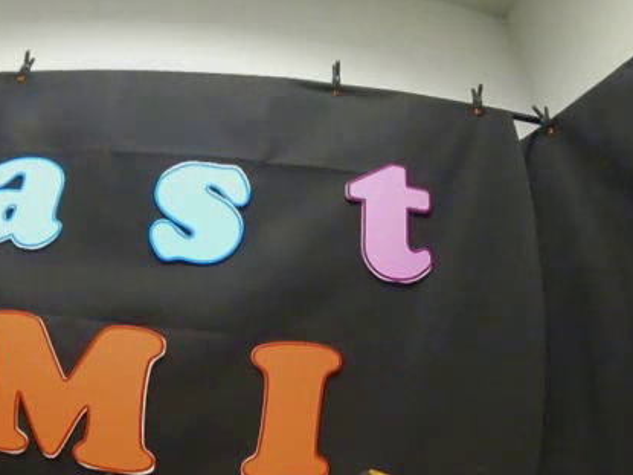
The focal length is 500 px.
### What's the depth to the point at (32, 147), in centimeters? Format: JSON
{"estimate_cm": 94.6}

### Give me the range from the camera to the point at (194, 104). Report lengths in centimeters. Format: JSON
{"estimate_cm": 110.1}

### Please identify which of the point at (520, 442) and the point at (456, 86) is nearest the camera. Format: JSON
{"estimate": "point at (520, 442)"}

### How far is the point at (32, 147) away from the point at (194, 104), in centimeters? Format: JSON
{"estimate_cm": 39.6}

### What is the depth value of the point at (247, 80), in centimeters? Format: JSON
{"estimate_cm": 118.0}

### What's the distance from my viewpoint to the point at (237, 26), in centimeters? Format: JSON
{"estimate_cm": 232.7}

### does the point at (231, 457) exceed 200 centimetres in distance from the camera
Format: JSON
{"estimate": false}

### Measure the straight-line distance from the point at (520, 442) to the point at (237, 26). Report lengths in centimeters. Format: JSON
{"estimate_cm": 239.5}

